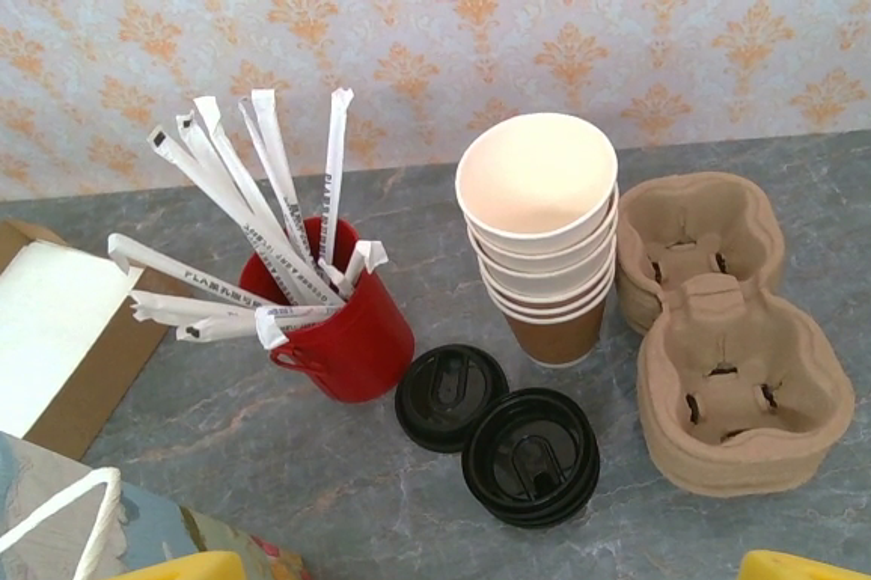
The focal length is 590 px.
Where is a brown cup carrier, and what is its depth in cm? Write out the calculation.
Position in the image: (745, 392)
Edges: (641, 349), (811, 319)
Size in pixels = √((811 - 641)² + (349 - 319)²) = 173 px
Physical size ≈ 9.8 cm
Distance = focal length · physical size / size in pixels = 590 · 9.8 / 173 = 33.4 cm
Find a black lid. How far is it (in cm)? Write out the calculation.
Position in the image: (449, 384)
Edges: (411, 437), (481, 350)
Size in pixels = √((481 - 411)² + (437 - 350)²) = 112 px
Physical size ≈ 8.5 cm
Distance = focal length · physical size / size in pixels = 590 · 8.5 / 112 = 44.8 cm
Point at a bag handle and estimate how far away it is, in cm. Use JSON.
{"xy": [92, 478], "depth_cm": 14.6}
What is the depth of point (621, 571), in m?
0.38
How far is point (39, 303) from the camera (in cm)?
55.9
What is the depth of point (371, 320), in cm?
41.5
